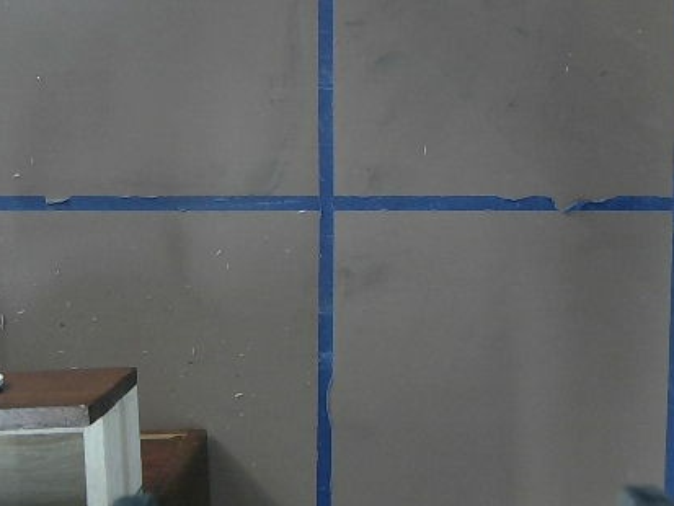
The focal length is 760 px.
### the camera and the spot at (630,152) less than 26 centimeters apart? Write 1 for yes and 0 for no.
0

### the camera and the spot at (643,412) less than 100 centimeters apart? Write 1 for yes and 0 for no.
1

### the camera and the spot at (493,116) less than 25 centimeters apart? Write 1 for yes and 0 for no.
0

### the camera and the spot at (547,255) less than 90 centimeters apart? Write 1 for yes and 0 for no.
1

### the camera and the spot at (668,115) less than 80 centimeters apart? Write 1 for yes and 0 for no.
1

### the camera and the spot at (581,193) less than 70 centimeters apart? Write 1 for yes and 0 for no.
1

